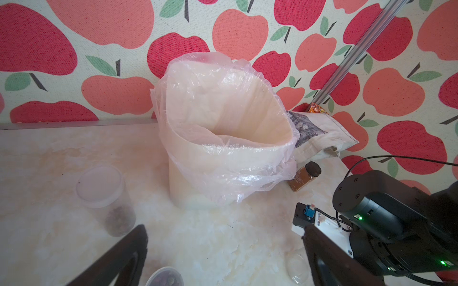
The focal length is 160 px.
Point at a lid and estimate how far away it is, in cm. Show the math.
Pixel: (99, 189)
Opposite edges: (92, 167), (107, 205)
Apparent size = sqrt((107 - 92)**2 + (205 - 167)**2) = 41 px
Physical size ~ 5.5 cm
Depth = focal length * physical size / apparent size = 160 * 5.5 / 41 = 21.5 cm
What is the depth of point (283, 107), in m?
0.308
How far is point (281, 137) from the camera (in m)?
0.277
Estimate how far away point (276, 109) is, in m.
0.310
